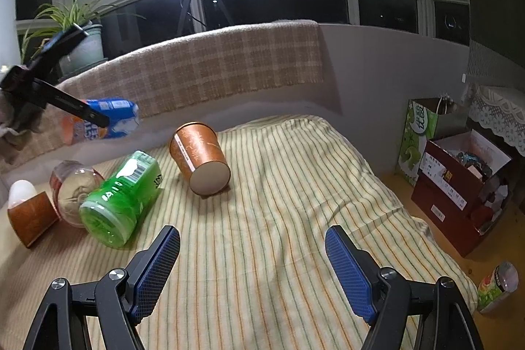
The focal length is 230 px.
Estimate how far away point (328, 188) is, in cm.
24.9
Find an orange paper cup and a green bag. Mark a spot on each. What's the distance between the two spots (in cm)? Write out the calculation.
Orange paper cup: pixel (201, 158), depth ≈ 24.7 cm
Green bag: pixel (422, 134), depth ≈ 47.1 cm
Difference in the image plane ≈ 51.4 cm
Depth difference = 47.1 - 24.7 = 22.4 cm
Distance = √(difference in the image plane² + depth difference²) = √(51.4² + 22.4²) = 56.1 cm
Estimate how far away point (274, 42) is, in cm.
36.4
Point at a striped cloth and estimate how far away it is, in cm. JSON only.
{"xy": [294, 218], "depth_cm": 21.9}
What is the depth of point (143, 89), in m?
0.359
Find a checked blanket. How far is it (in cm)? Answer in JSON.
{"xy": [202, 64], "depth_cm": 36.3}
